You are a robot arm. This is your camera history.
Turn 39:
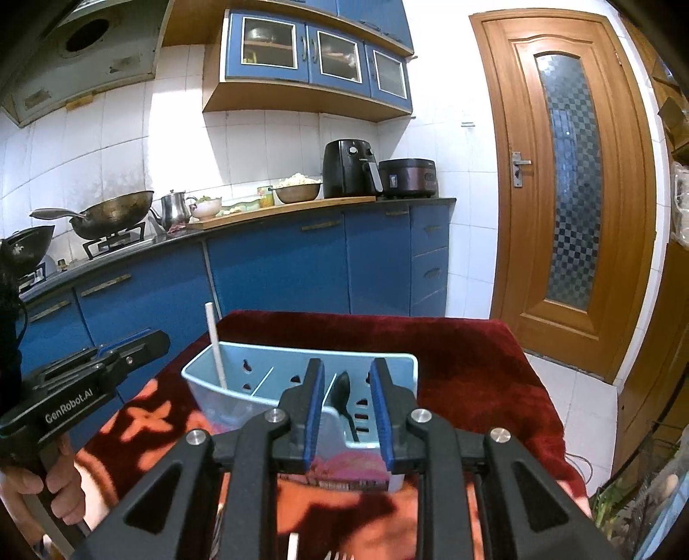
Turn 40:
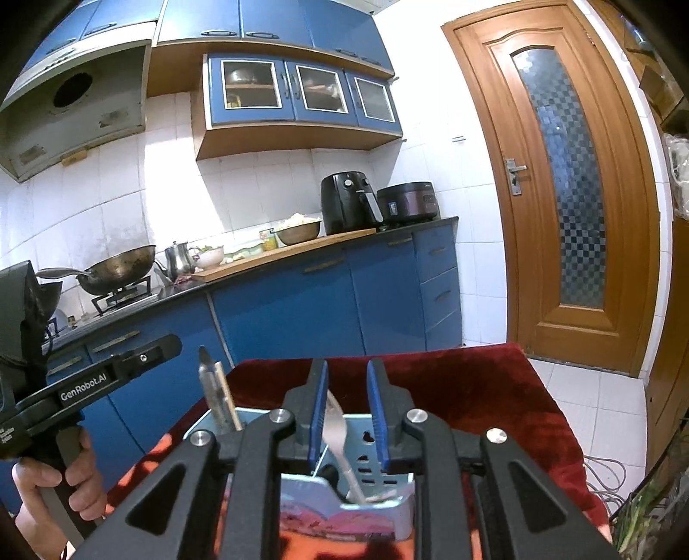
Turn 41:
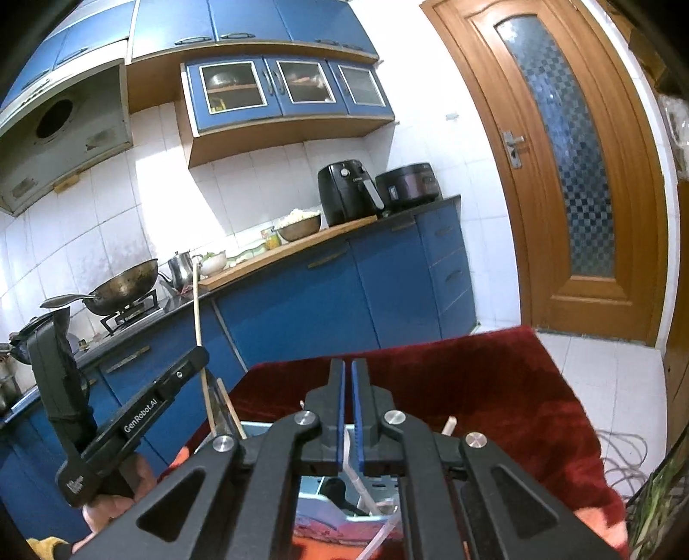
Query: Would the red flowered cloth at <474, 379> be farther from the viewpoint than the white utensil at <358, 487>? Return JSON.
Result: {"estimate": true}
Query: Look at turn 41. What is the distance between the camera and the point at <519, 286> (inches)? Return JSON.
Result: {"estimate_in": 46.0}
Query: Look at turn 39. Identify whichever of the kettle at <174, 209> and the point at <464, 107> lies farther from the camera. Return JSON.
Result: {"estimate": "point at <464, 107>"}
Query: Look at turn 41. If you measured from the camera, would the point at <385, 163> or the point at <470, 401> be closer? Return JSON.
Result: {"estimate": "point at <470, 401>"}
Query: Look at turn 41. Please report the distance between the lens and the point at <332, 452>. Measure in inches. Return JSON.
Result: {"estimate_in": 2.7}
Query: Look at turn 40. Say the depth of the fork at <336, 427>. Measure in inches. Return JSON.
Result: {"estimate_in": 7.3}
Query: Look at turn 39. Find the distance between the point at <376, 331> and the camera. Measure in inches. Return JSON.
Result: {"estimate_in": 17.5}
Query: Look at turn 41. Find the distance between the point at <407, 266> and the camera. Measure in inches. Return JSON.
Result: {"estimate_in": 41.1}
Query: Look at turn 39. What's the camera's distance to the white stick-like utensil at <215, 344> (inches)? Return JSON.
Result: {"estimate_in": 9.1}
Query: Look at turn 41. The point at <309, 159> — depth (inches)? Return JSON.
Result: {"estimate_in": 50.9}
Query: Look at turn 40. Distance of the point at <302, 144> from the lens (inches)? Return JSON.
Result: {"estimate_in": 46.9}
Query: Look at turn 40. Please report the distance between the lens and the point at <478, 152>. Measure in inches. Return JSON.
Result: {"estimate_in": 41.7}
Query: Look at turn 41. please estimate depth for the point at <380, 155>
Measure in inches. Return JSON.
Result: {"estimate_in": 58.1}
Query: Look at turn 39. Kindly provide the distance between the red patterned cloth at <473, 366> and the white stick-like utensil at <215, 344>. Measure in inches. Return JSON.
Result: {"estimate_in": 12.5}
